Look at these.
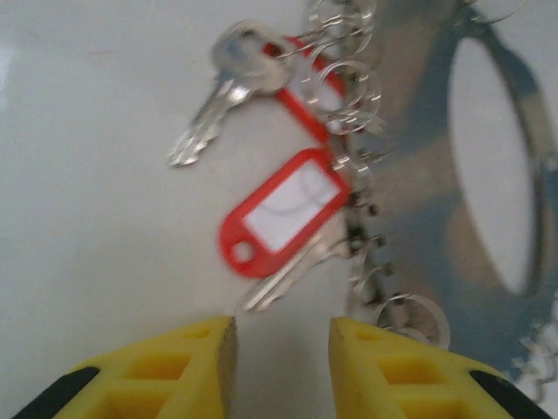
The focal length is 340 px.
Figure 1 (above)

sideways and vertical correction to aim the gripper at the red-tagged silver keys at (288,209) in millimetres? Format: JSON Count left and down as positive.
{"left_mm": -2, "down_mm": -25}
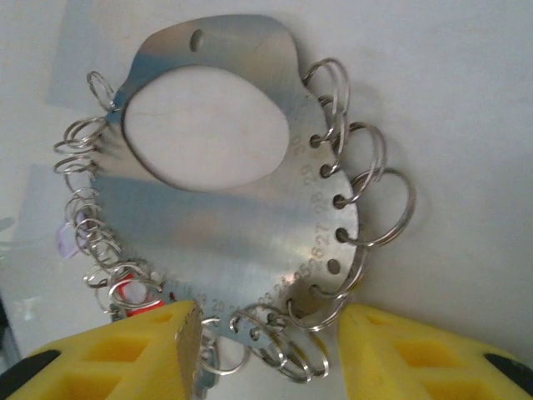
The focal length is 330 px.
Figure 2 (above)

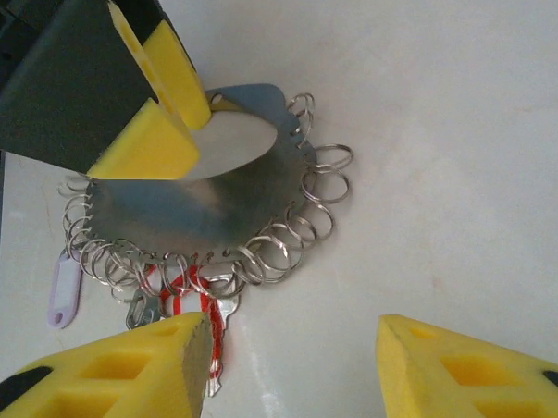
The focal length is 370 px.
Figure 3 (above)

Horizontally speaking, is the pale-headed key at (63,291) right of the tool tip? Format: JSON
{"answer": false}
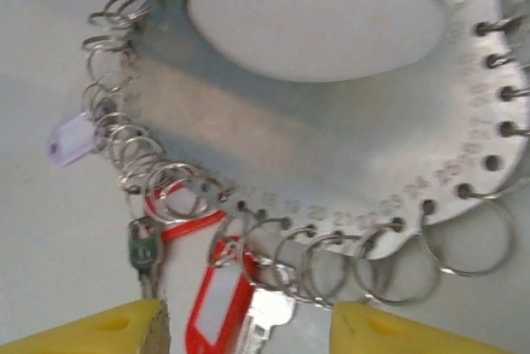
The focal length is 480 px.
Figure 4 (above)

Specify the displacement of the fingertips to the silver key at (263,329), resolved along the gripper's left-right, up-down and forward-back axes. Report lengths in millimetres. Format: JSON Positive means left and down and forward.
{"left_mm": -5, "down_mm": 49, "forward_mm": 45}
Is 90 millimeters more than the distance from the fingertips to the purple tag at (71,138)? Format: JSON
{"answer": false}
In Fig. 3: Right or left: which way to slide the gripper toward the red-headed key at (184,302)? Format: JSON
{"answer": "left"}
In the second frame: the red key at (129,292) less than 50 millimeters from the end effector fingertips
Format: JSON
{"answer": false}
